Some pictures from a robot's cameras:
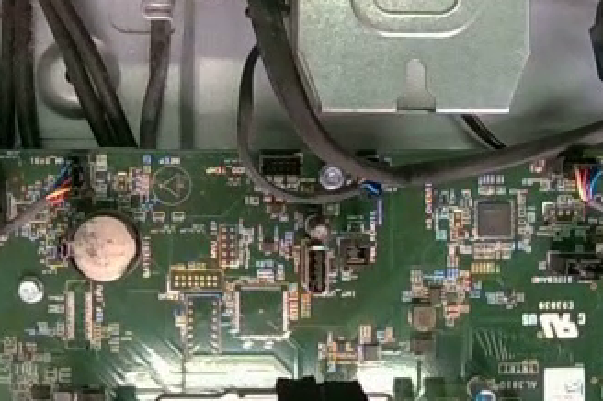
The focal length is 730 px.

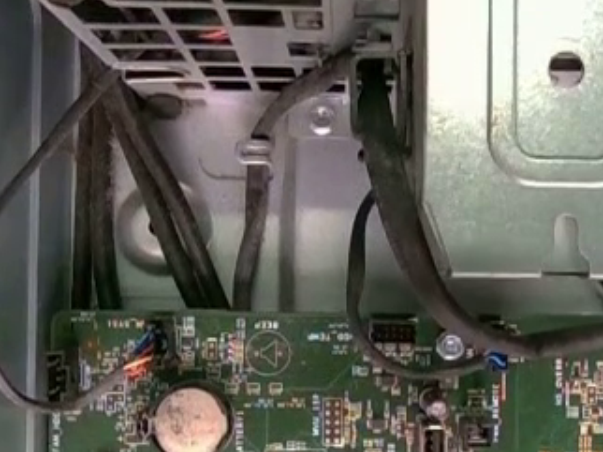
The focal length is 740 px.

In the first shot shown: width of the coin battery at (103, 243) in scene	2.1 centimeters
